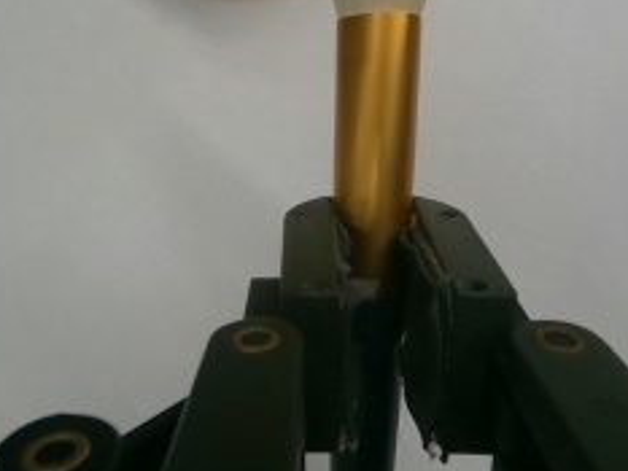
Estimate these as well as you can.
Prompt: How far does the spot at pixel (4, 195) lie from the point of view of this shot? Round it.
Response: 24 centimeters.

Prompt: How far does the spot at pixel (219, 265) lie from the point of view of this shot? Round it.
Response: 22 centimeters.

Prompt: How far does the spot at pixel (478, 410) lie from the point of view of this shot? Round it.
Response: 8 centimeters.

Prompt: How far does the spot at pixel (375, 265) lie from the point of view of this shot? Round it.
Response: 9 centimeters.

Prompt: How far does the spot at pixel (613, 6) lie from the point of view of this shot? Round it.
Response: 24 centimeters.

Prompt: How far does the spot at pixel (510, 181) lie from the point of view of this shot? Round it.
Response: 22 centimeters.

